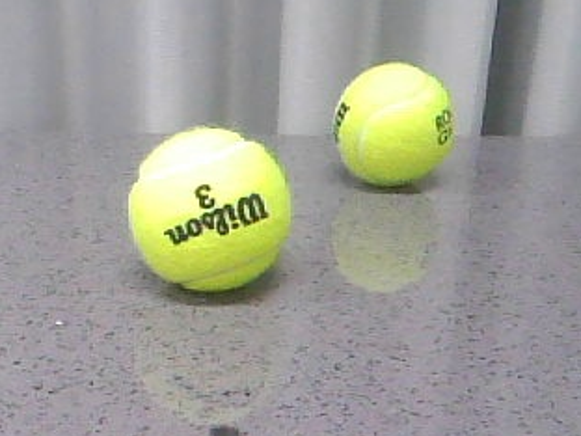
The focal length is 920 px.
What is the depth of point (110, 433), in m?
0.281
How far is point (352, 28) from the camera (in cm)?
59.7
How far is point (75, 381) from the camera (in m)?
0.311
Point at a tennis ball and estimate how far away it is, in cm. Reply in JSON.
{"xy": [393, 118], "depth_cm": 46.3}
